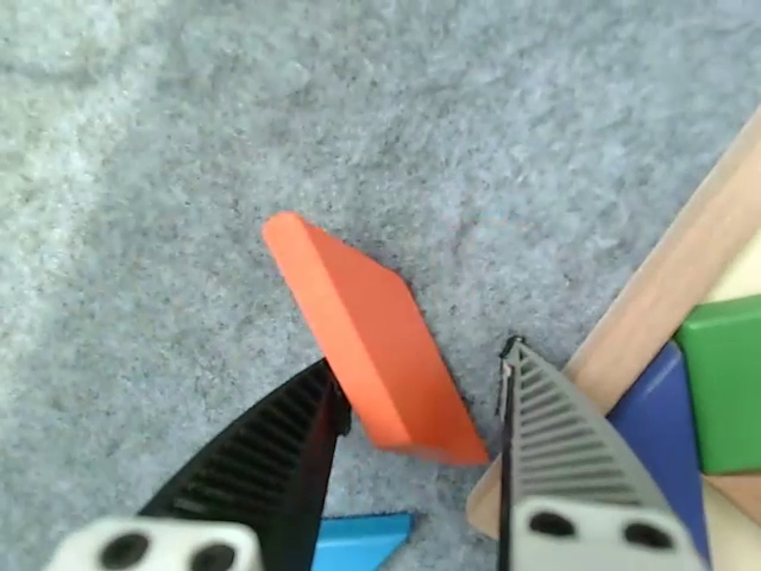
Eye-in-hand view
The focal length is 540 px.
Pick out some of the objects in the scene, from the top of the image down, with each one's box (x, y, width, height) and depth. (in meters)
- green block: [677, 295, 84, 180], 0.104 m
- dark blue block: [608, 341, 102, 220], 0.111 m
- dark blue block: [312, 514, 101, 57], 0.132 m

